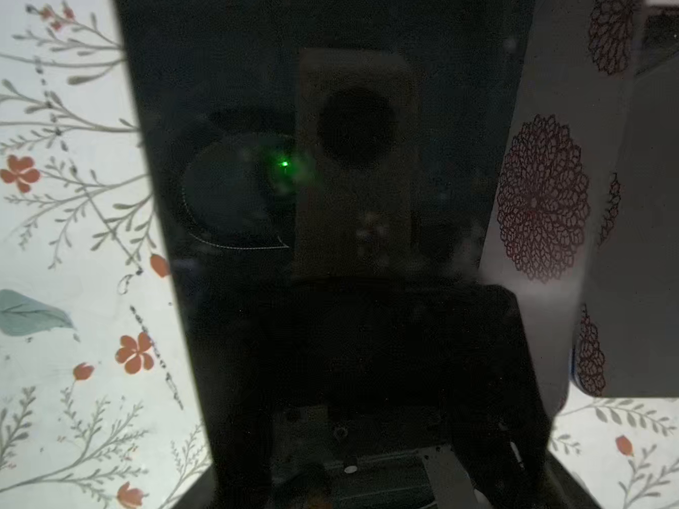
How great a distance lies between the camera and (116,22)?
0.499 ft

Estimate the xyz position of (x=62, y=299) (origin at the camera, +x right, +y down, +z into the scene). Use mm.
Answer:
(-114, 18, 160)

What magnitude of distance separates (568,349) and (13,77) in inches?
9.88

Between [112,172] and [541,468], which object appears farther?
[112,172]

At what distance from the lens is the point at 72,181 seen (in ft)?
0.517

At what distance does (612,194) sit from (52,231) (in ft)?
0.758

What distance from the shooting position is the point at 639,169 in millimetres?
124

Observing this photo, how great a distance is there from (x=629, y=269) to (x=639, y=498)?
0.334 feet

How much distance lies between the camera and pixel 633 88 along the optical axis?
0.122 meters

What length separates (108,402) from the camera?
0.527 feet

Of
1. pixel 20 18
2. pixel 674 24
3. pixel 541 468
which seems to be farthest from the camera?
pixel 20 18

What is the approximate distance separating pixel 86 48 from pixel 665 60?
0.231 metres

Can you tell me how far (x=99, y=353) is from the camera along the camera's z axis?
0.525 ft

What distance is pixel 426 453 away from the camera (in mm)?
82

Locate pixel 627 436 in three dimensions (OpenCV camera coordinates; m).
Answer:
(0.132, 0.077, 0.136)

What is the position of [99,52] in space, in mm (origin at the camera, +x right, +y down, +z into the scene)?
(-94, -75, 154)

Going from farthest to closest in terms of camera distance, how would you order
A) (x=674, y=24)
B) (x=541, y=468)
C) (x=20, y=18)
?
1. (x=20, y=18)
2. (x=674, y=24)
3. (x=541, y=468)

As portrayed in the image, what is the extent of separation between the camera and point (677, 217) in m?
0.123

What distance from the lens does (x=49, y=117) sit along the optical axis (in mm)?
157

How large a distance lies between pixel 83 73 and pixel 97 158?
3.1cm

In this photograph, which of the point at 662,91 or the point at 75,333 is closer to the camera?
the point at 662,91

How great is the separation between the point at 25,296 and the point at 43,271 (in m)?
0.013

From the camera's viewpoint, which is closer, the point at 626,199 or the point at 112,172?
the point at 626,199
